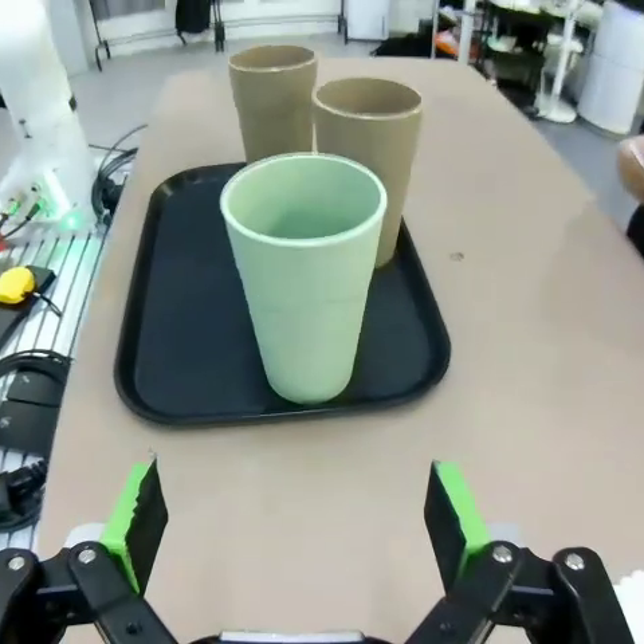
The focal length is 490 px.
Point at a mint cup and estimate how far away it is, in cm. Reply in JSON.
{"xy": [303, 213], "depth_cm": 30.2}
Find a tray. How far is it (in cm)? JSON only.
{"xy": [188, 361], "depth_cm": 38.2}
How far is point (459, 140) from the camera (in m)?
0.604
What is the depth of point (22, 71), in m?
0.551
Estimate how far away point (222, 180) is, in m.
0.552
